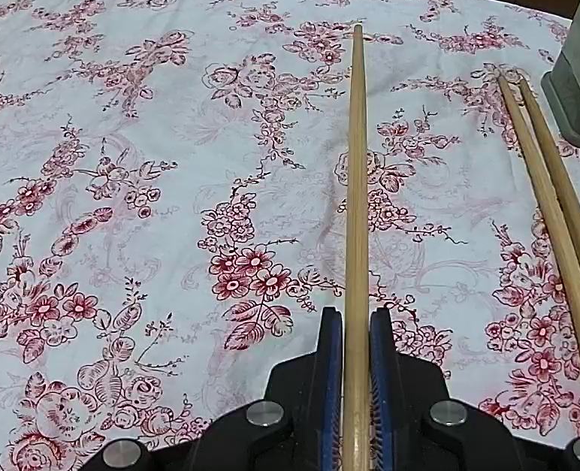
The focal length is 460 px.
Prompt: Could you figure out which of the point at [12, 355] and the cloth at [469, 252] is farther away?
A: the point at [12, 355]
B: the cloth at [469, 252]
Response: B

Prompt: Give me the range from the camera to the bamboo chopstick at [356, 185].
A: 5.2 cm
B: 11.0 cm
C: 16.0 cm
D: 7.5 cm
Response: C

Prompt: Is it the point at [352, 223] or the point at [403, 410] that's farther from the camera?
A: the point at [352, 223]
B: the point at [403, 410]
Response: A

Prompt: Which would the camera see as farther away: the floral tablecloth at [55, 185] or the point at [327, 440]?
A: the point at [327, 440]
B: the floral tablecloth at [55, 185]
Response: B

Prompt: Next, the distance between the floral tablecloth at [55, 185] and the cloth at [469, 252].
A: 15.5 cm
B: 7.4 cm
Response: A

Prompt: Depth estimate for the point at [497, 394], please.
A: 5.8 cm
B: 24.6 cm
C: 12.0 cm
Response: C

